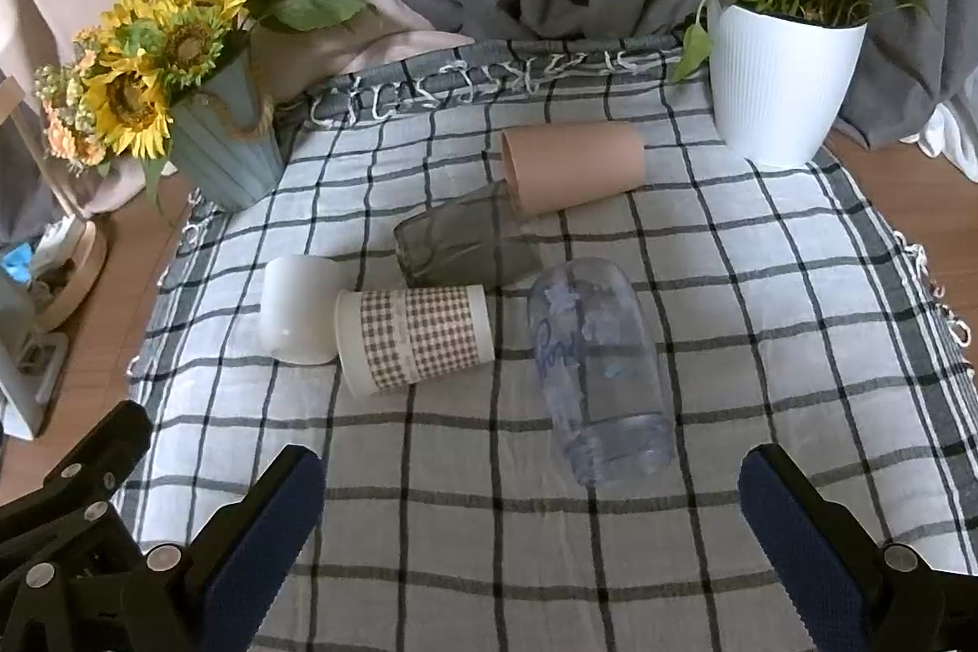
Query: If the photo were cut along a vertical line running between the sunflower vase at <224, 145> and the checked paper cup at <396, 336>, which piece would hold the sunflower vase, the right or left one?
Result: Left
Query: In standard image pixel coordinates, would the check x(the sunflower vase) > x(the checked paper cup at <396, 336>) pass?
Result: No
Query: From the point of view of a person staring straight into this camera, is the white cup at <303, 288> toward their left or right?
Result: Right
